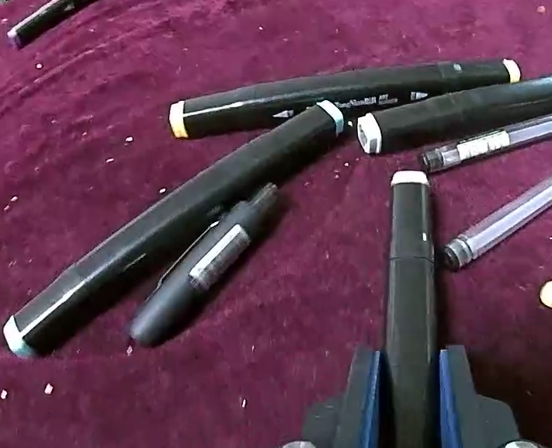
Where along the depth axis is the point at (171, 153), counting from the camera in cm? No need to be exact.
19
Can you tell me which is farther away, the point at (207, 370) or the point at (479, 173)?
point at (479, 173)
Measure how far the point at (479, 173) and the point at (71, 374) are from each other. In cm, please. No need to be exact.
16
Depth to the point at (398, 250), please. In cm, please. No need to be exact.
14
